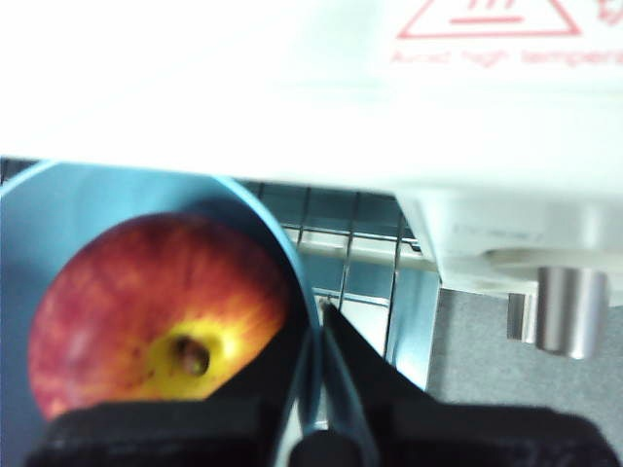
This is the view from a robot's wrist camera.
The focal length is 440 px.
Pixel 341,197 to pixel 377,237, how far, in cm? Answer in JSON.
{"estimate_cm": 2.8}
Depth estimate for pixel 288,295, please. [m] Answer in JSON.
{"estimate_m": 0.122}
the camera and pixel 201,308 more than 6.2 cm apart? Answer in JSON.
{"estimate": true}
